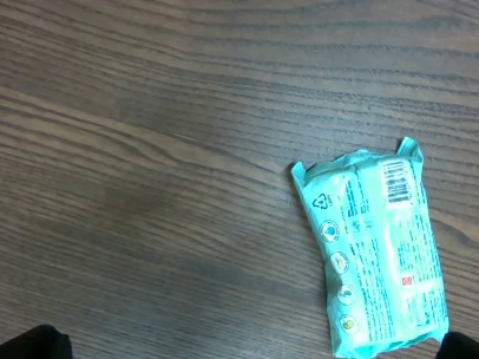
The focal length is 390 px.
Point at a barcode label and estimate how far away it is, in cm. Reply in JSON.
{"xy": [397, 170], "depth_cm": 22.4}
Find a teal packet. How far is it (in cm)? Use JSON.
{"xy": [362, 194], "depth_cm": 22.3}
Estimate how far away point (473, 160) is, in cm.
24.7
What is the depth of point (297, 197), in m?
0.245
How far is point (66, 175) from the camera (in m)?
0.238
